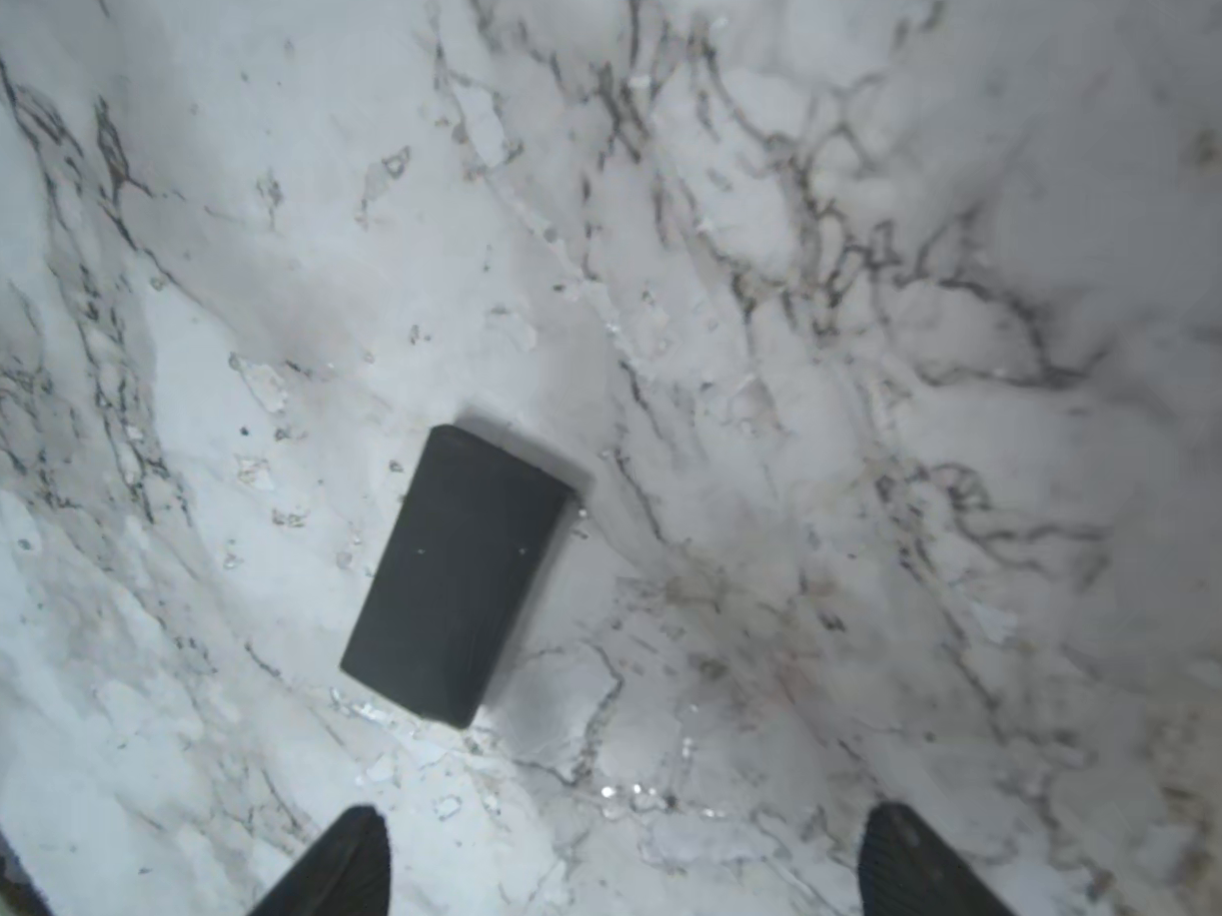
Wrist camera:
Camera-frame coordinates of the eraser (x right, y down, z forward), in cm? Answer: (-2.5, 1.6, 11.2)
